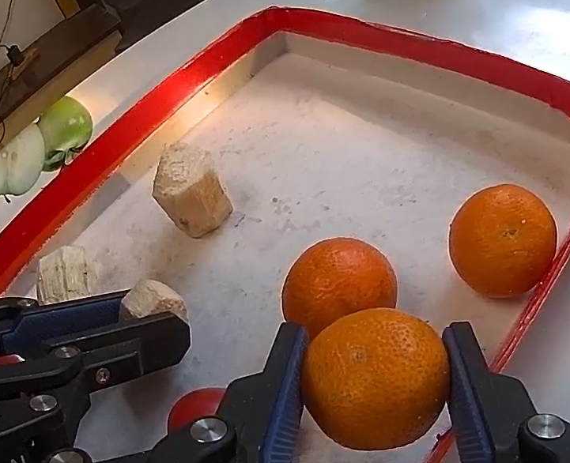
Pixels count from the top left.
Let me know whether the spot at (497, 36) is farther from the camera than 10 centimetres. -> yes
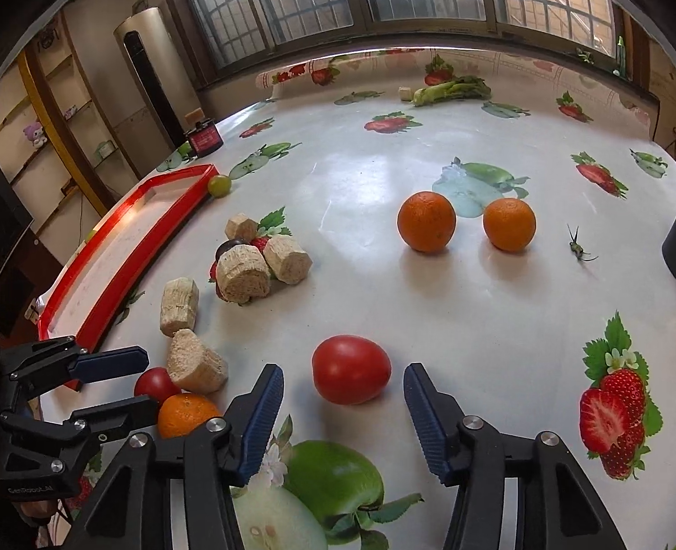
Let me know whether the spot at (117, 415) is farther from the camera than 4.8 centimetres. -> yes
